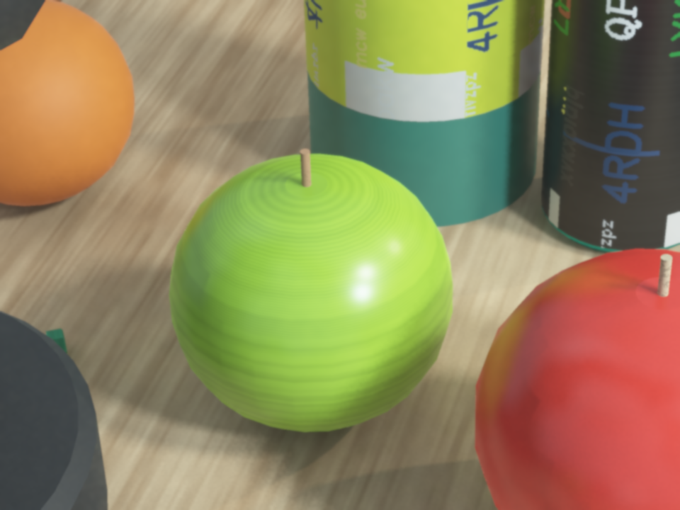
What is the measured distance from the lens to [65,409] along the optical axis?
42.5 cm

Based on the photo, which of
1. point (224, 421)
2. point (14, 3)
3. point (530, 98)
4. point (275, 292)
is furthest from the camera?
point (530, 98)

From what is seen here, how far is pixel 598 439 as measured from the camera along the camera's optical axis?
1.221 ft

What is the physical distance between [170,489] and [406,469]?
6.3 centimetres

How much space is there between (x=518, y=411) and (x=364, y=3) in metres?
0.162

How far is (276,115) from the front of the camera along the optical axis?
1.968ft

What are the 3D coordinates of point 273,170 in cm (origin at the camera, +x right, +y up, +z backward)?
(-1.8, 2.2, -44.7)

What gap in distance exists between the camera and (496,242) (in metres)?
0.535

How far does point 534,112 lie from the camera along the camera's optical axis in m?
0.544

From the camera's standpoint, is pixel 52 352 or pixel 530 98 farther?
pixel 530 98

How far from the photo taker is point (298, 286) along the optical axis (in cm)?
42.2

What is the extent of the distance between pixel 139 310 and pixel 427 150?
3.98 inches

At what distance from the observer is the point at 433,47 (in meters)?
0.503

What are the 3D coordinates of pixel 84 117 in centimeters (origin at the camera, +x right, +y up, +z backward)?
(-7.9, 4.2, -52.5)

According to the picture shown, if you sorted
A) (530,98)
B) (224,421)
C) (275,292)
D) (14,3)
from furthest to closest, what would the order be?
1. (530,98)
2. (224,421)
3. (275,292)
4. (14,3)

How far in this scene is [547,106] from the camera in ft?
1.706

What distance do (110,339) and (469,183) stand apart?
0.124 metres

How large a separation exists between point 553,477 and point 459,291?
0.142 m

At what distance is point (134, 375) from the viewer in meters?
0.488

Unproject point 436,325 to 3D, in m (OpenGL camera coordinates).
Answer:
(0.025, -0.018, -0.443)

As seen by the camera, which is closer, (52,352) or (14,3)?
(14,3)

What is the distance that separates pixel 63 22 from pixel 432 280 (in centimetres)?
16.5

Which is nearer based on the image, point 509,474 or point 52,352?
point 509,474
